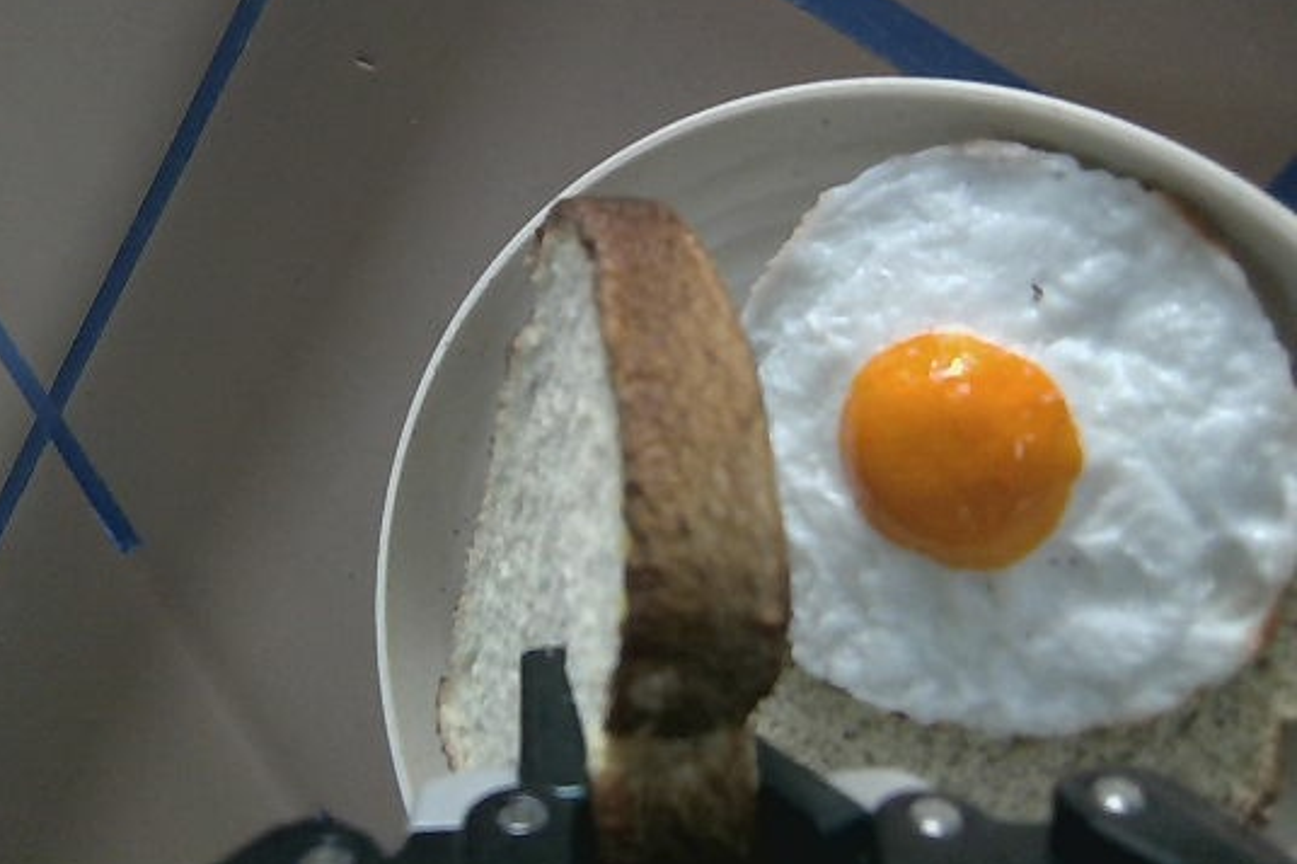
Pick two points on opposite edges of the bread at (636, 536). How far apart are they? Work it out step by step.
Actual size ≈ 6.0 cm
Opposite edges: (592, 778), (691, 236)
Apparent size = √((691 - 592)² + (778 - 236)²) = 551 px
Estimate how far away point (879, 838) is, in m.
0.107
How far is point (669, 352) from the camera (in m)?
0.121
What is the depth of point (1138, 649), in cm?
16.2
